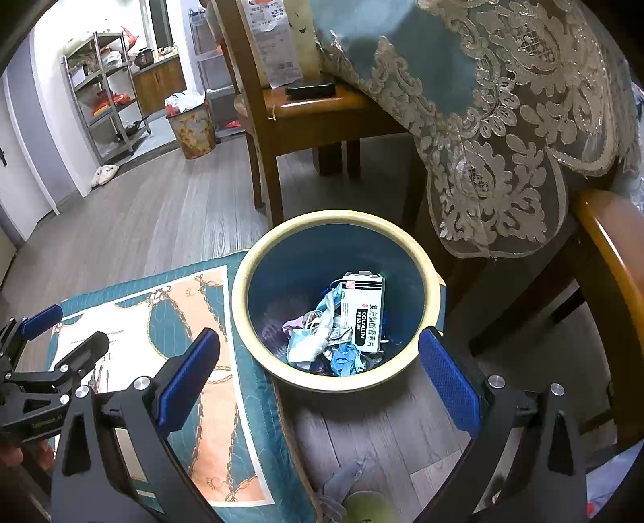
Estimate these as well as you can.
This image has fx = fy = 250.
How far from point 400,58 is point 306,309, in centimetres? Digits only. 47.2
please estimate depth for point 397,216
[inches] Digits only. 29.9
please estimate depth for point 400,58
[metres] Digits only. 0.201
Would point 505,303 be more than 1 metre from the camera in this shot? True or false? False
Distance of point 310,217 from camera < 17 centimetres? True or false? False
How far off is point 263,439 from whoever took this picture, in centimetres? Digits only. 21.5
